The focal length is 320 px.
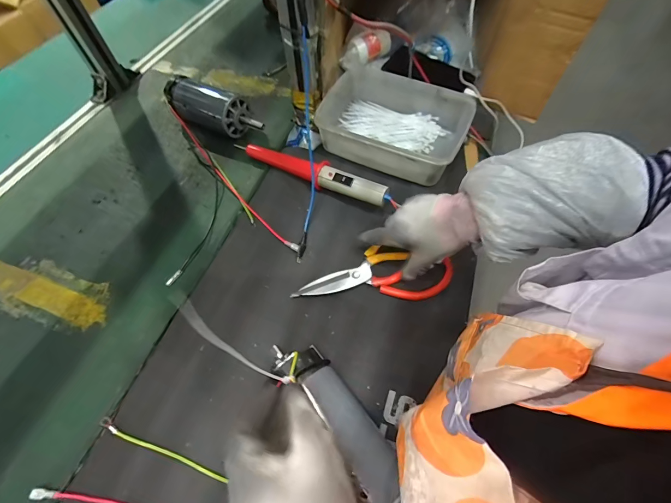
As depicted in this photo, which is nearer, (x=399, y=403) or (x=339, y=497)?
(x=339, y=497)

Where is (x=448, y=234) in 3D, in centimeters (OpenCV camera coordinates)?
(11.6, -1.8, 32.4)

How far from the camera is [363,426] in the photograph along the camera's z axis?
0.286 m

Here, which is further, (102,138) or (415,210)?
(102,138)

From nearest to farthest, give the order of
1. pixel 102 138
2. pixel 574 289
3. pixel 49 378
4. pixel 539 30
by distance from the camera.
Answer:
pixel 574 289 < pixel 49 378 < pixel 539 30 < pixel 102 138

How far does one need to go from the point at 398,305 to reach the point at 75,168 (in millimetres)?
589

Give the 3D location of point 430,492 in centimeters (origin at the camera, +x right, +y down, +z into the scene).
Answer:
(5.7, 14.6, 19.1)

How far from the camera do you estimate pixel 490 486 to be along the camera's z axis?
163 mm

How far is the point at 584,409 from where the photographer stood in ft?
0.551

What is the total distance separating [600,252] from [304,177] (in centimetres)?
36.7

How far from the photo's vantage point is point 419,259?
1.196 ft

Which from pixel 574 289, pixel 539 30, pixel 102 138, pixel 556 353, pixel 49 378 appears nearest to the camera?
pixel 556 353

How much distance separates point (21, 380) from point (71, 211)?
0.830ft

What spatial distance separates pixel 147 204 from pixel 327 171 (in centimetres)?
29.0

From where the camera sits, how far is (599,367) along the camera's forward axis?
177mm

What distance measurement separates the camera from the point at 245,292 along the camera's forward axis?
41.1 cm

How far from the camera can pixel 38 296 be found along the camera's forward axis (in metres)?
0.425

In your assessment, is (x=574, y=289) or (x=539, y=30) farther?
(x=539, y=30)

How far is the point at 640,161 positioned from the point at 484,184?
0.396 feet

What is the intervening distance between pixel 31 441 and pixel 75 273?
205 mm

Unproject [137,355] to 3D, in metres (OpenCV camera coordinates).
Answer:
(-0.231, 0.122, 0.370)

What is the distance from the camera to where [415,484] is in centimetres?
20.1

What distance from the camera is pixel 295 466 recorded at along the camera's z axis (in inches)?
8.28
